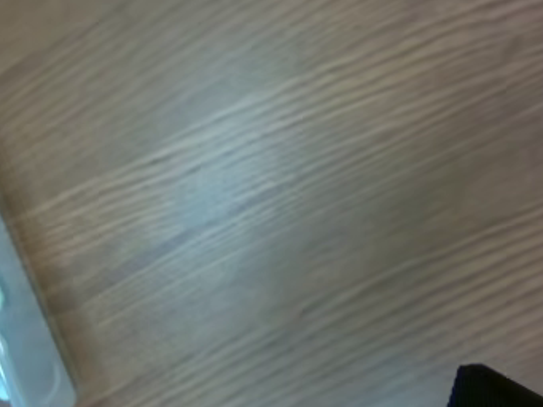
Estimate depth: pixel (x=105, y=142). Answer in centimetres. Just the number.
41.0
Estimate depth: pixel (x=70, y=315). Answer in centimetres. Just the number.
41.1
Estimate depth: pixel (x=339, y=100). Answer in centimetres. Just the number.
40.6
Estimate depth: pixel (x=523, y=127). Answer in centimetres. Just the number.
40.3
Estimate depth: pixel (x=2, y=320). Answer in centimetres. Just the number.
39.5
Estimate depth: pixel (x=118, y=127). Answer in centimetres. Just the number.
41.0
